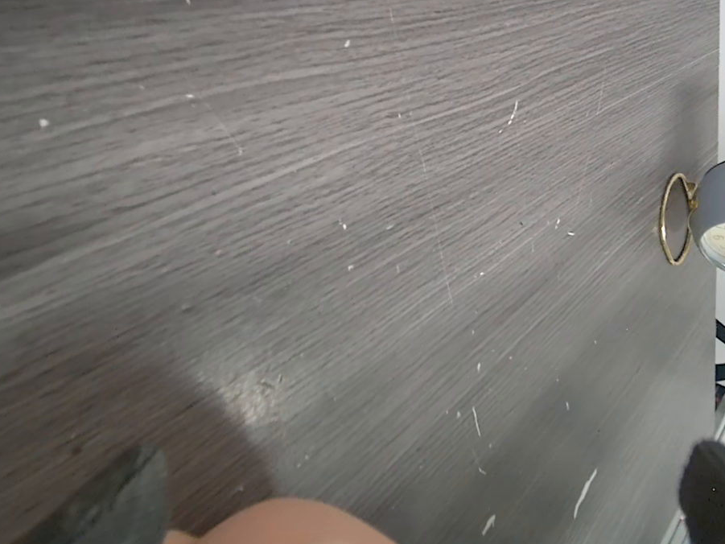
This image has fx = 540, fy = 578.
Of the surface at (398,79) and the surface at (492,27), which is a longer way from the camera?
the surface at (492,27)
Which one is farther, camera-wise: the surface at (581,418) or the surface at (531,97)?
the surface at (581,418)
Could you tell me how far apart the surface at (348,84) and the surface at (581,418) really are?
26.7 cm
